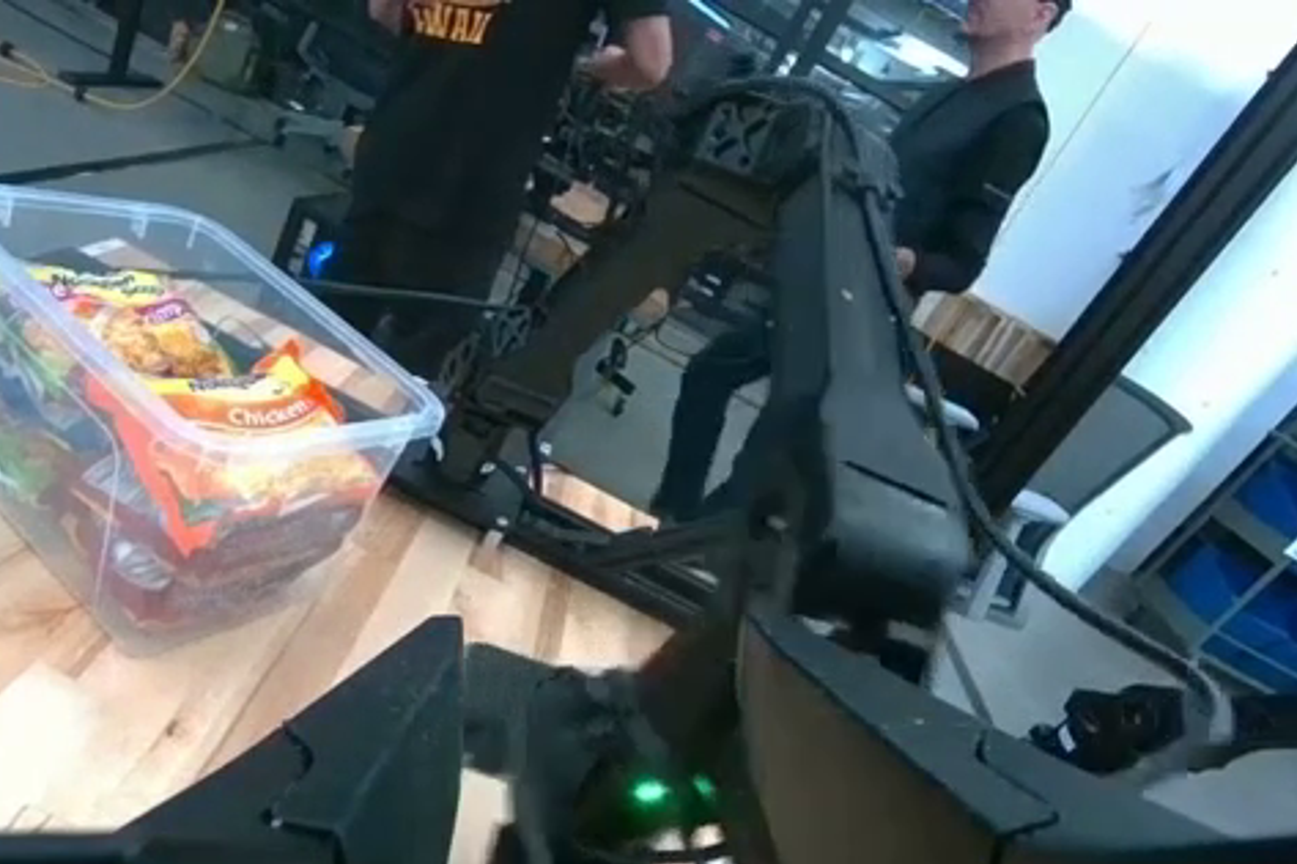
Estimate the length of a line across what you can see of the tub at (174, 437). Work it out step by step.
Actual size ≈ 22.8 cm
Edge pixels: (8, 521), (240, 239)
Size in the image = √((240 - 8)² + (521 - 239)²) = 365 px
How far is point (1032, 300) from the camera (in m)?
4.37
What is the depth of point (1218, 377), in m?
3.59
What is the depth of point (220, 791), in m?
0.06
